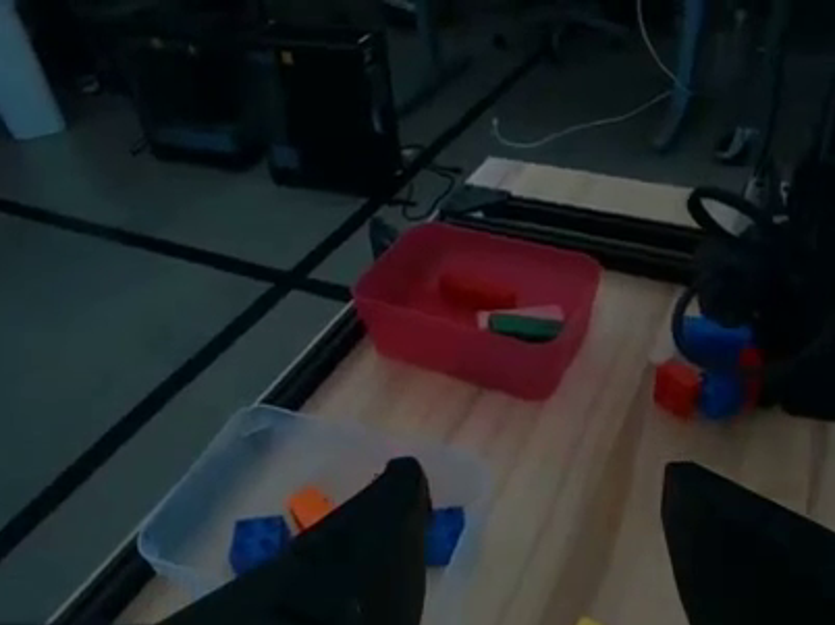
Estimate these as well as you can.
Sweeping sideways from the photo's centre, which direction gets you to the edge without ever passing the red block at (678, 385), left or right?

left

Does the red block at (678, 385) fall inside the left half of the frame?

no

